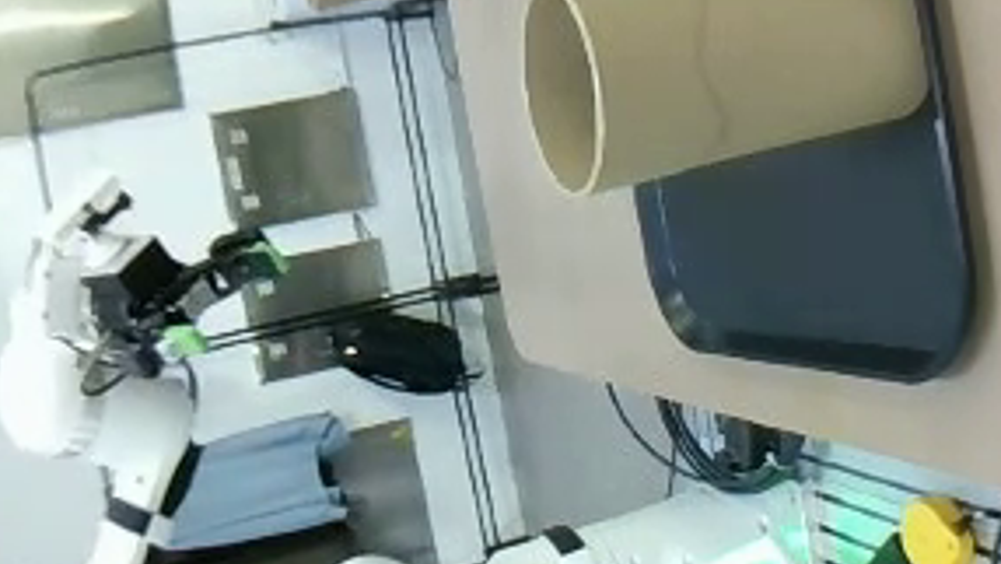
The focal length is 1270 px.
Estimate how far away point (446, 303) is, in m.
4.447
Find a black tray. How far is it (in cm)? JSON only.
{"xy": [824, 253], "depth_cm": 64.4}
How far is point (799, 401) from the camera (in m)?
0.705
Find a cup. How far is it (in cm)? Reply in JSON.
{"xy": [659, 78], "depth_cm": 45.9}
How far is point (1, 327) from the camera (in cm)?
392.6
